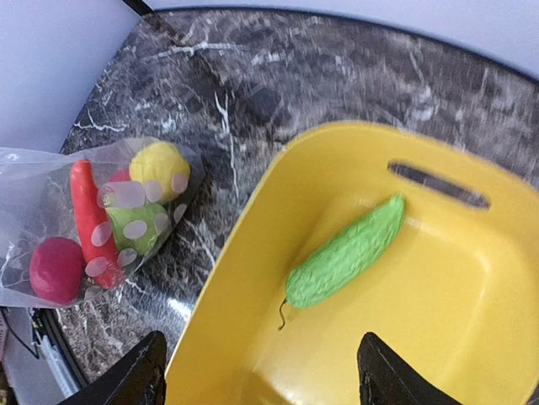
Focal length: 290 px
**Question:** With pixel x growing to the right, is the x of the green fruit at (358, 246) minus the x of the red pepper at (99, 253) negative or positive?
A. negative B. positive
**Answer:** B.

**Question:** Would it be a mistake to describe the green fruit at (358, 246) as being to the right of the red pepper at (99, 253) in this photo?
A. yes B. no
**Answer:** B.

